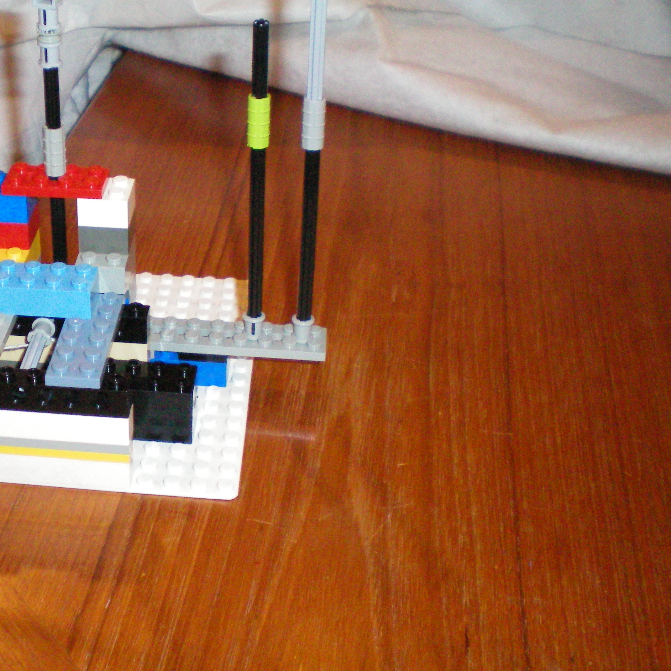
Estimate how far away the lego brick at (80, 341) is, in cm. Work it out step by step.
Opposite edges: (97, 292), (70, 387)
Actual size ~ 3.0 cm
Size in the image = sqrt((97 - 70)**2 + (387 - 292)**2) = 99 px
Focal length ~ 1270 px
Distance from the camera = focal length * actual size / size in the image = 1270 * 3.0 / 99 = 38.5 cm
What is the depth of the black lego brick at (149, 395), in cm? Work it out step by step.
Opposite edges: (101, 388), (194, 388)
Actual size ~ 2.9 cm
Size in the image = 194 - 101 = 93 px
Distance from the camera = focal length * actual size / size in the image = 1270 * 2.9 / 93 = 39.6 cm
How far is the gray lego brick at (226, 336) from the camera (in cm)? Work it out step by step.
Opposite edges: (147, 333), (326, 343)
Actual size ~ 5.9 cm
Size in the image = sqrt((326 - 147)**2 + (343 - 333)**2) = 179 px
Distance from the camera = focal length * actual size / size in the image = 1270 * 5.9 / 179 = 41.9 cm
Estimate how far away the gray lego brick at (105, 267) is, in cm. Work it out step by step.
Opposite edges: (75, 264), (126, 263)
Actual size ~ 1.6 cm
Size in the image = sqrt((126 - 75)**2 + (264 - 263)**2) = 51 px
Distance from the camera = focal length * actual size / size in the image = 1270 * 1.6 / 51 = 39.8 cm
